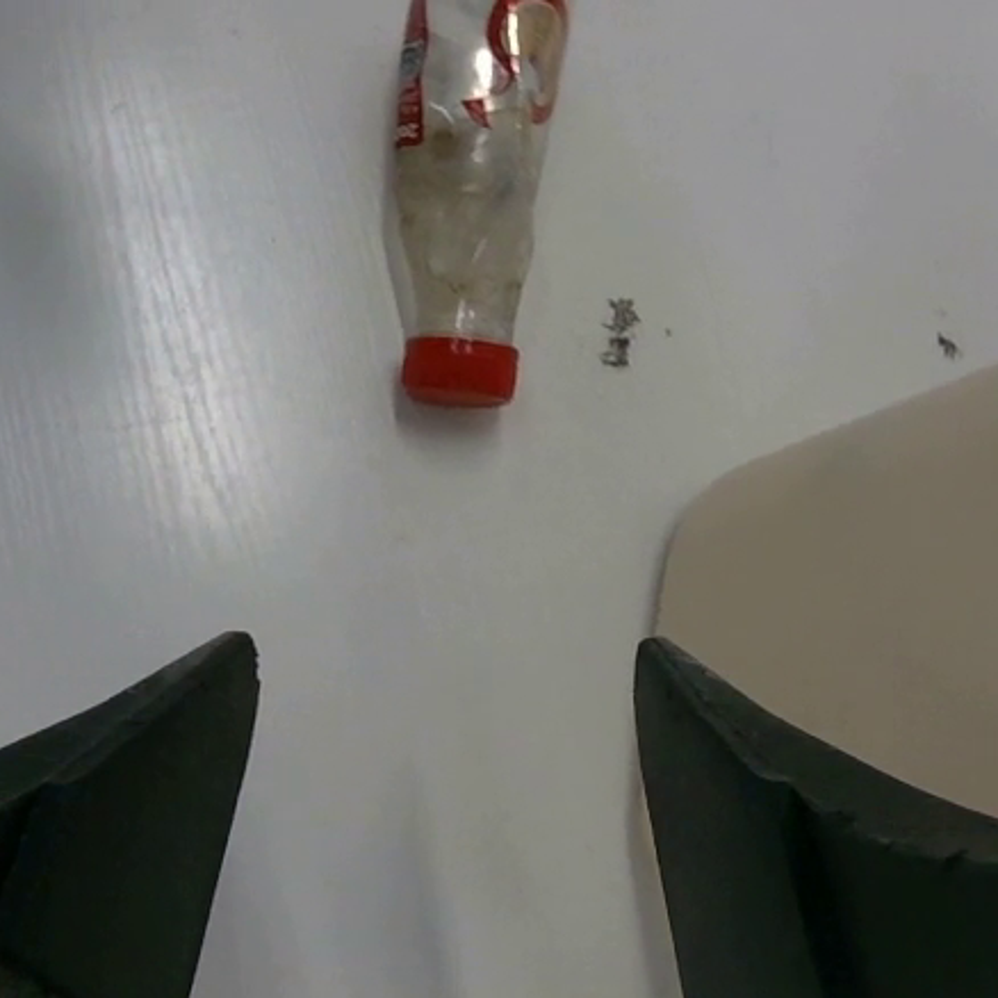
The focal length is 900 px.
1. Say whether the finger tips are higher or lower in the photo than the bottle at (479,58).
Lower.
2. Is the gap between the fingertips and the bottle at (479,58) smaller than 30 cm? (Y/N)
Y.
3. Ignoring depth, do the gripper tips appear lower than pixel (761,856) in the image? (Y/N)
N.
